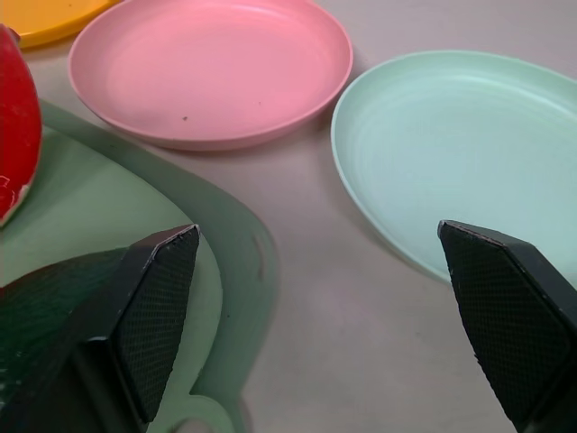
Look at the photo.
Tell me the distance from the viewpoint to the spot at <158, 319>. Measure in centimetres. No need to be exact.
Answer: It's 7 centimetres away.
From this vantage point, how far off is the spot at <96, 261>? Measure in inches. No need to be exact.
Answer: 5 inches, roughly.
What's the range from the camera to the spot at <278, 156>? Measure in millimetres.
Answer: 219 millimetres.
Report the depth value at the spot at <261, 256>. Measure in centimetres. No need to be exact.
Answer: Depth: 18 centimetres.
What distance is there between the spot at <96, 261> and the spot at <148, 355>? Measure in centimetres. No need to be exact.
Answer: About 7 centimetres apart.
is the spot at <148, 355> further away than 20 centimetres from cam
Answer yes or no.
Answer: no
